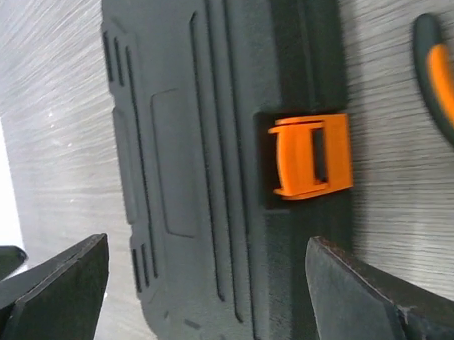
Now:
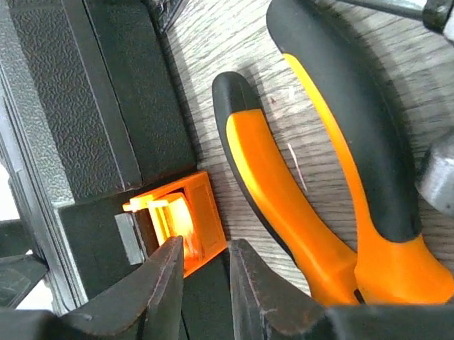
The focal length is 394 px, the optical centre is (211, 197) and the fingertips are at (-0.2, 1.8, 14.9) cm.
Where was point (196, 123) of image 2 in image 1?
[351, 67]
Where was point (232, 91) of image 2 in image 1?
[437, 27]
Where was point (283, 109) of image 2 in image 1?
out of view
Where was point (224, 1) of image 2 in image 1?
out of view
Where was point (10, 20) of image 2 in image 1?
out of view
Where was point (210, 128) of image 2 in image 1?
[368, 71]
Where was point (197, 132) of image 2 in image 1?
[350, 75]
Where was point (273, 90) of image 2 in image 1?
out of view
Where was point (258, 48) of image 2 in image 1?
out of view
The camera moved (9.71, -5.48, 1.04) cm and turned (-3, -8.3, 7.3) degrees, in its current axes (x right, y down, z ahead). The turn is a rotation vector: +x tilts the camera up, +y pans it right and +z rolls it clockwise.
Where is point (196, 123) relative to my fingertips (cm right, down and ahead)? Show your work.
In image 1: (351, 67)
Lens distortion: small
Without the rotation = (351, 67) rotated by (3, 8.3, -7.3) degrees = (402, 12)
Parallax in x = 402 - 196 = 206 px
Pixels from centre = 402 - 211 = 191 px
Depth = (focal length × move right - pixels from centre × move ahead) / parallax = (394 × 9.71 - 191 × 1.04) / 206 = (3825.74 - 198.64) / 206 = 3627.1 / 206 = 17.6 cm
Right of the camera = (x - centre x) × depth / focal length = (196 - 211) × 17.6 / 394 = -0.7 cm
Down from the camera = (y - centre y) × depth / focal length = (123 - 197) × 17.6 / 394 = -3.3 cm
Offset = (right, down, depth) - fingertips = (-0.7, -3.3, 17.6) - (-0.2, 1.8, 14.9) = (-0.5, -5.1, 2.7) cm
Between the fingers? no
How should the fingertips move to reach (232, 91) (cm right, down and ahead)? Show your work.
In image 1: (437, 27)
Lens distortion: small
Without the rotation = (437, 27) rotated by (3, 8.3, -7.3) degrees = (499, -52)
Parallax in x = 499 - 232 = 267 px
Pixels from centre = 499 - 211 = 288 px
Depth = (focal length × move right - pixels from centre × move ahead) / parallax = (394 × 9.71 - 288 × 1.04) / 267 = (3825.74 - 299.52) / 267 = 3526.22 / 267 = 13.2 cm
Right of the camera = (x - centre x) × depth / focal length = (232 - 211) × 13.2 / 394 = 0.7 cm
Down from the camera = (y - centre y) × depth / focal length = (91 - 197) × 13.2 / 394 = -3.6 cm
Offset = (right, down, depth) - fingertips = (0.7, -3.6, 13.2) - (-0.2, 1.8, 14.9) = (0.9, -5.4, -1.7) cm
Between the fingers? no
